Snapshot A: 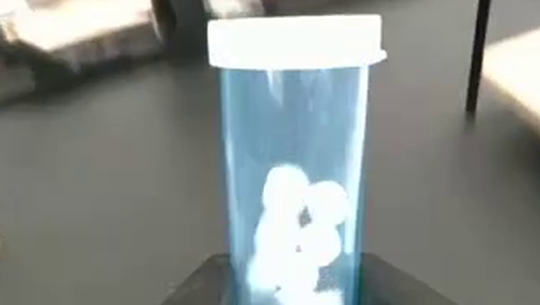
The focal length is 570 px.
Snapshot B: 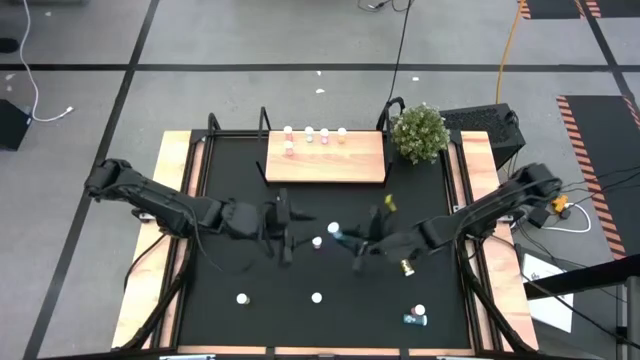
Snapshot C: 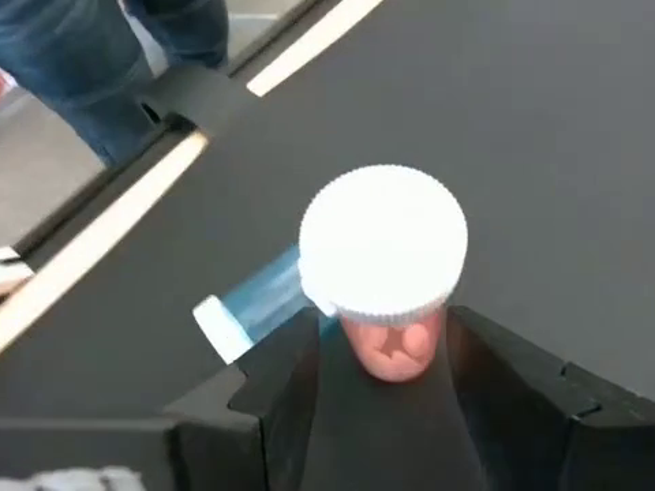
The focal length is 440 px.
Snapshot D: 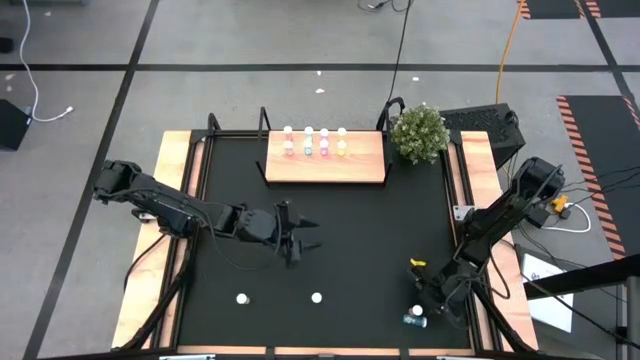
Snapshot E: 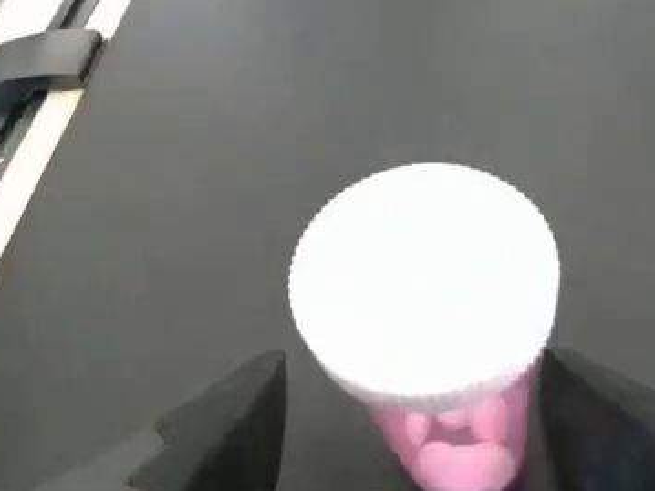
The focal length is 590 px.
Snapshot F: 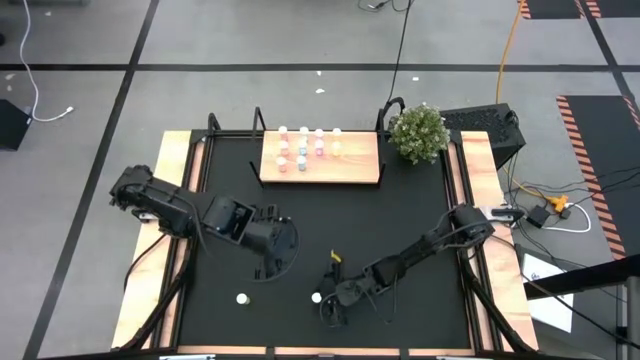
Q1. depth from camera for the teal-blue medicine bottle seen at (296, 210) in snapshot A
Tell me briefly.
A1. About 0.090 m from the camera.

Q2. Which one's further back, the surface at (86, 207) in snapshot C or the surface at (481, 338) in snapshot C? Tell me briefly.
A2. The surface at (86, 207) in snapshot C, I'd say.

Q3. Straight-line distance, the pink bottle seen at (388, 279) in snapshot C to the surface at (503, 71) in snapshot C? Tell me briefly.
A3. They're about 0.135 m apart.

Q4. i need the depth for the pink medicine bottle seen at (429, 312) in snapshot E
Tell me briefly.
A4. 0.059 m or so.

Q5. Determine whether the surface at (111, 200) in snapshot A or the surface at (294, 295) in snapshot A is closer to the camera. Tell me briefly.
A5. That would be the surface at (294, 295) in snapshot A.

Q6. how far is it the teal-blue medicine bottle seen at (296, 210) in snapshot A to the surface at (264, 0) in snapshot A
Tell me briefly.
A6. 0.534 m or so.

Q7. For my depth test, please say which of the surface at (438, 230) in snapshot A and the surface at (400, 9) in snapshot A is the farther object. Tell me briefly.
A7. The farther one is the surface at (400, 9) in snapshot A.

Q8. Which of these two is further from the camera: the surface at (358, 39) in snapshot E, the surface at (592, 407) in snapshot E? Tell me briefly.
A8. I'd go with the surface at (358, 39) in snapshot E.

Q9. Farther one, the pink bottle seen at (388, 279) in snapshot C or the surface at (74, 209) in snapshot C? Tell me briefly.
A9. I'd go with the surface at (74, 209) in snapshot C.

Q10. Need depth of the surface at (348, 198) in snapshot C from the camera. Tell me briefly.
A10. Roughly 0.067 m.

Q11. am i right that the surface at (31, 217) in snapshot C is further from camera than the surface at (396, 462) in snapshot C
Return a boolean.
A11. true

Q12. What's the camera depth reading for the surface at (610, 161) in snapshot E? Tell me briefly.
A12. It's roughly 0.133 m from the lens.

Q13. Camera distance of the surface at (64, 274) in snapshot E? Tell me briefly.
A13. Roughly 0.160 m from the viewpoint.

